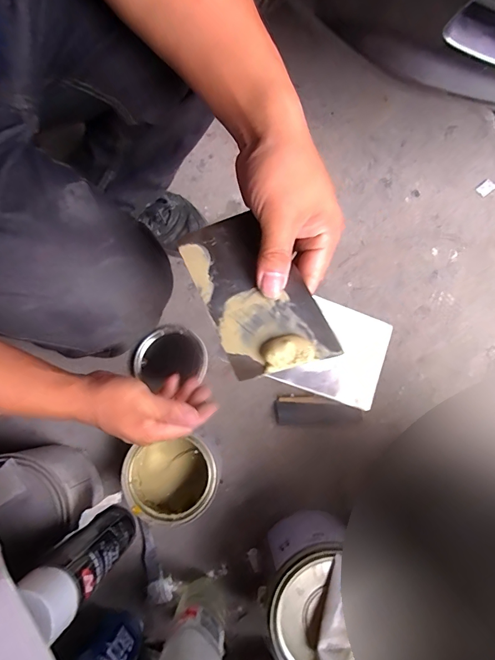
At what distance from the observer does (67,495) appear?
1.681 feet

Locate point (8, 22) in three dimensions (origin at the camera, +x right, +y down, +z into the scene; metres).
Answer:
(-0.198, -0.255, 0.326)

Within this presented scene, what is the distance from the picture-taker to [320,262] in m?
0.282

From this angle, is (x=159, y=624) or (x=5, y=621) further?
(x=159, y=624)

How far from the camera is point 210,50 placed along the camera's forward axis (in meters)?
0.261

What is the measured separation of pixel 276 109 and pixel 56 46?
0.238 metres

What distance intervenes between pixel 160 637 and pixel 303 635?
0.265 m

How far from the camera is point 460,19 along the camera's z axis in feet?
1.313

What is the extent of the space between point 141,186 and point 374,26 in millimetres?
342

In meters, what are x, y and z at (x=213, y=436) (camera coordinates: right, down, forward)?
(-0.055, 0.171, 0.632)

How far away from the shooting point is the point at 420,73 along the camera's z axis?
0.442 meters

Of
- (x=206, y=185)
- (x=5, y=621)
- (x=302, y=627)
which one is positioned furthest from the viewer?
(x=206, y=185)

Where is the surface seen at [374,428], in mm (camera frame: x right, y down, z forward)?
(211, 164, 652)

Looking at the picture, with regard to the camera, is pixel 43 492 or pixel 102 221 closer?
pixel 102 221

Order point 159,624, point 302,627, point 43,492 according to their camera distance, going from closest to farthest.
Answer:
1. point 302,627
2. point 43,492
3. point 159,624

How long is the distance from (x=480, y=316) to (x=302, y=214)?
22.43 inches

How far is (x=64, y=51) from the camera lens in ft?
1.161

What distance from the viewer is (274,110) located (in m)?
0.258

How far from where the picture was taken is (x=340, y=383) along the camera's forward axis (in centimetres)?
33.3

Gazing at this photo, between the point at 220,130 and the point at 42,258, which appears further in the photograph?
the point at 220,130

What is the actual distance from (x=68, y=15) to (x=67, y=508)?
530mm

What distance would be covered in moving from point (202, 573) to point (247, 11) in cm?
69.3

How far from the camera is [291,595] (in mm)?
459
